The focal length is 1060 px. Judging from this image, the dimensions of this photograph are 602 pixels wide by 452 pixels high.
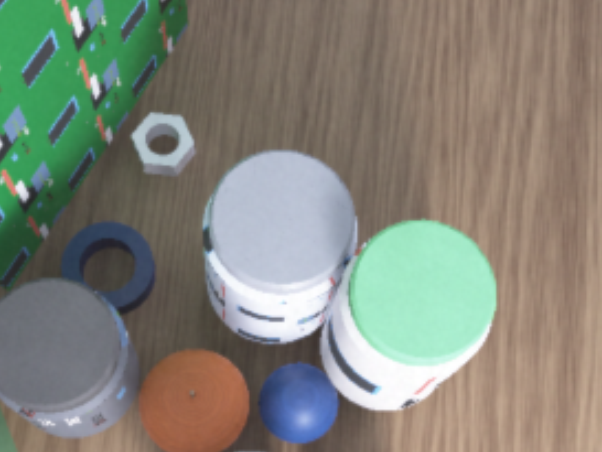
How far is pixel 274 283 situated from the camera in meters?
0.508

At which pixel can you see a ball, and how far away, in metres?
(298, 402), 0.566 metres

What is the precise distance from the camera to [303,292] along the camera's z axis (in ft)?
1.719

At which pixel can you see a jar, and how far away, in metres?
(406, 314), 0.487 metres

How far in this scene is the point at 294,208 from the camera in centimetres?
52.0

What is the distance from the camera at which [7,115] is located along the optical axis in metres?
0.495

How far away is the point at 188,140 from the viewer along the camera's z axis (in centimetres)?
63.8
